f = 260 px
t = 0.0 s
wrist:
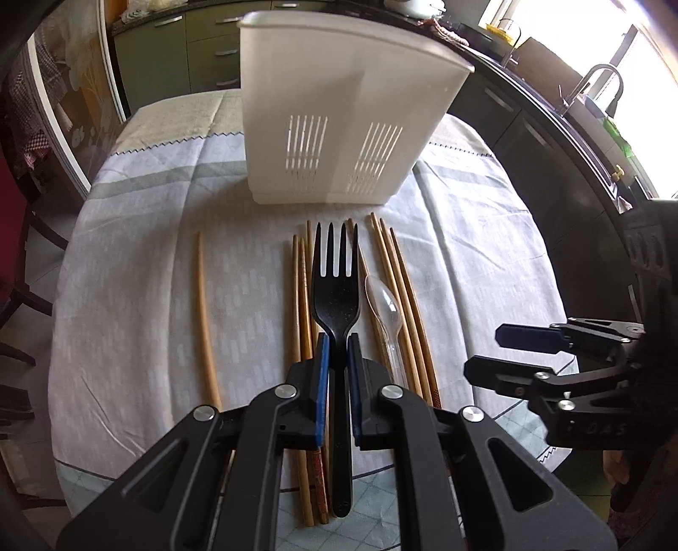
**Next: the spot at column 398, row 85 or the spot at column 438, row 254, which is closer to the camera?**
The spot at column 398, row 85

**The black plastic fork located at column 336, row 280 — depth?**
13.3 cm

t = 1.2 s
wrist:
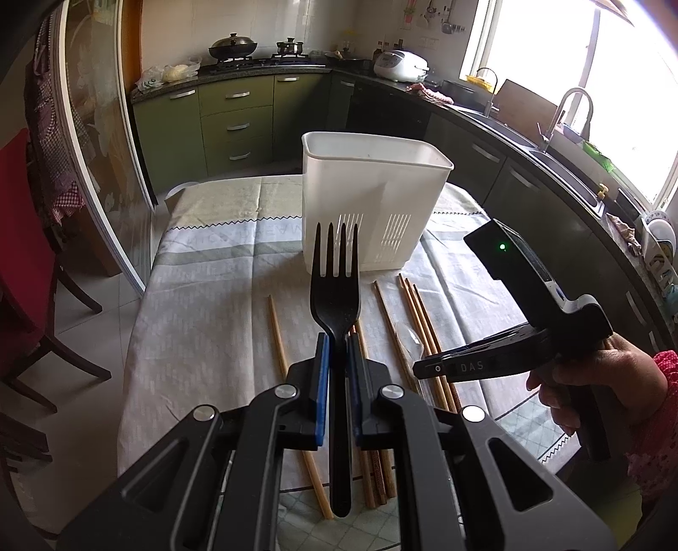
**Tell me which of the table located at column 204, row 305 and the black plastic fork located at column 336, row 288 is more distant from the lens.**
The table

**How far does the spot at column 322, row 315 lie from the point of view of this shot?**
12.7 cm

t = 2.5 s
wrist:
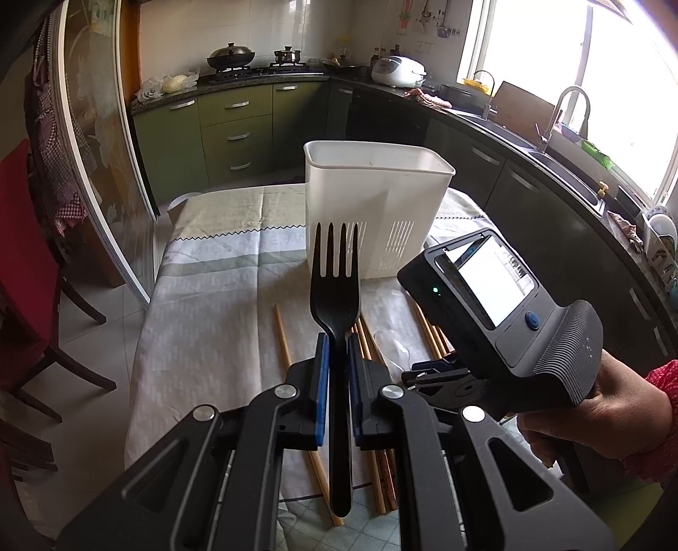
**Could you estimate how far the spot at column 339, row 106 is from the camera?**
141.5 cm

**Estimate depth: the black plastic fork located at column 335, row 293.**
13.2 cm

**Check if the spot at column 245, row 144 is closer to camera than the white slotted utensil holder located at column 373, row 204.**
Nope

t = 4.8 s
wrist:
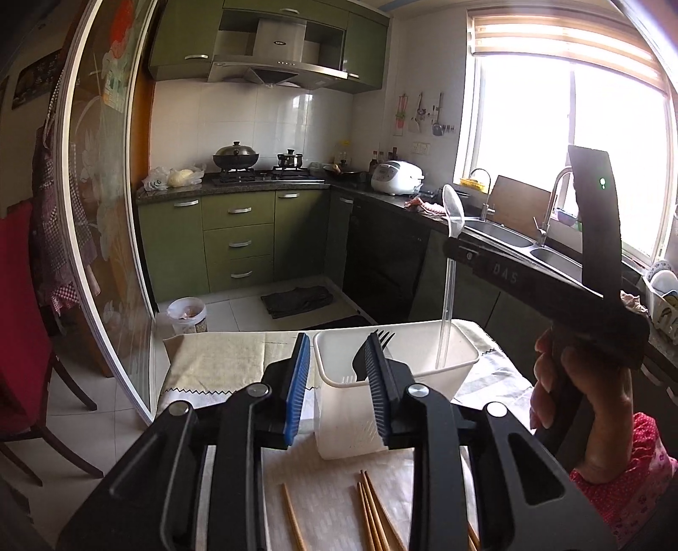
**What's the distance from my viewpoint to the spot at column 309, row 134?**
200.1 cm

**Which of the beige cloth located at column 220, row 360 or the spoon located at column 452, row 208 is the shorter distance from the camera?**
The spoon

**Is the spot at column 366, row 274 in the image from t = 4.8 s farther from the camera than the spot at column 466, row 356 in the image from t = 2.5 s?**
Yep

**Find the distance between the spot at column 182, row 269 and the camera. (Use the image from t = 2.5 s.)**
31.4 cm

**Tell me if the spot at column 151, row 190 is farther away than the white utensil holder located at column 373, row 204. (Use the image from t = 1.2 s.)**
Yep

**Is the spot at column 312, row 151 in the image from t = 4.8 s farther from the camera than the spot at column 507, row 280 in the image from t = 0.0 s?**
Yep

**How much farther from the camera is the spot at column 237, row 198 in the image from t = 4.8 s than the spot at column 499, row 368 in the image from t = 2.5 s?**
134.0 cm

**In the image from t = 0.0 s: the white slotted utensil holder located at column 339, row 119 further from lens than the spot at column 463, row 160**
Nope

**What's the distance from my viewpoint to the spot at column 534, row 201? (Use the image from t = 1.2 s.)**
68.3 cm

